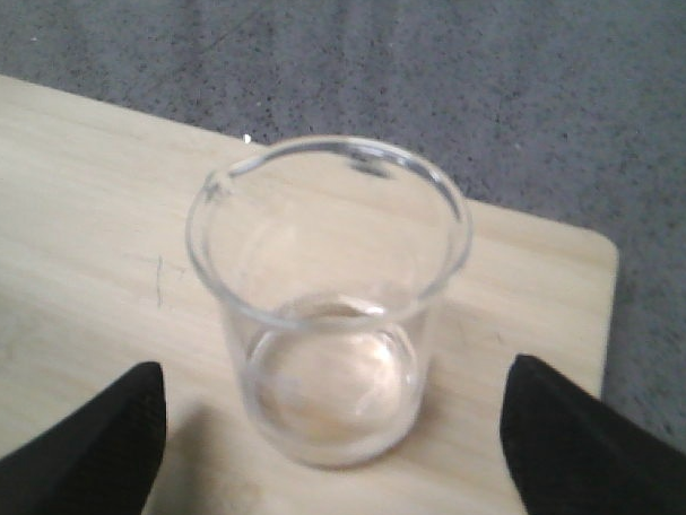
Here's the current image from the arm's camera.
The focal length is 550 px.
<question>Find the distance between the point at (622,462) and the camera.
A) 0.8 inches
B) 3.0 inches
C) 0.4 inches
D) 1.6 inches</question>
<answer>B)</answer>
<question>Pick the farther one: the point at (141,38) or the point at (624,310).
A) the point at (141,38)
B) the point at (624,310)</question>
<answer>A)</answer>
<question>Between the point at (471,365) and the point at (307,482), which is at greater depth?
A) the point at (307,482)
B) the point at (471,365)</question>
<answer>B)</answer>
<question>Looking at this photo, is the point at (292,442) farther from the camera than the point at (653,6)?
A) No
B) Yes</question>
<answer>A)</answer>
